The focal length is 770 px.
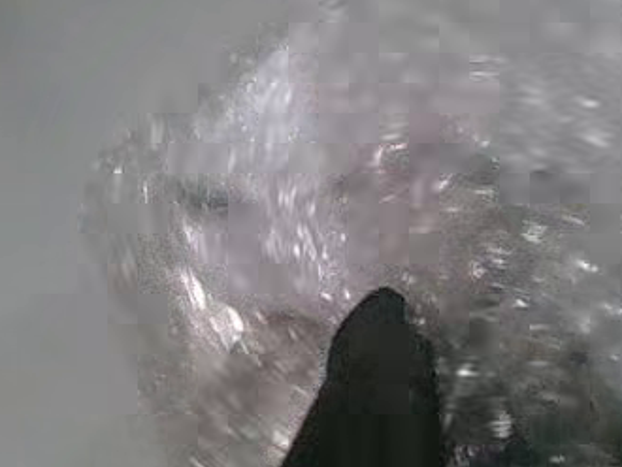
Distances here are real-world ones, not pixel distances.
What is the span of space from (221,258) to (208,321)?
0.010m

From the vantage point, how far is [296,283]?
112 millimetres

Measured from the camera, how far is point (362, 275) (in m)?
0.106

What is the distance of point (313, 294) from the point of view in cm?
11.0

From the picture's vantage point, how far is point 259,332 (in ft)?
0.373

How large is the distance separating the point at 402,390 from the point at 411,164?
0.050m

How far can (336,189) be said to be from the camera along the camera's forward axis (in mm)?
118

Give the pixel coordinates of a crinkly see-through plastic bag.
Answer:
(494, 189)

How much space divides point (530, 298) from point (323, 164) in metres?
0.042

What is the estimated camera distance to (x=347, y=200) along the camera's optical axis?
0.380ft

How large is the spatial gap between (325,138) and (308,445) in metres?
0.066

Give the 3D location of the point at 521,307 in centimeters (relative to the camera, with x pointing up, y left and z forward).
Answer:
(-0.9, -2.6, 9.3)

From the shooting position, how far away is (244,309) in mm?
116

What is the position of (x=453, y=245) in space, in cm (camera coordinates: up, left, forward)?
(-0.2, -2.0, 10.4)

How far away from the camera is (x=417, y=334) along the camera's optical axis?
83 mm
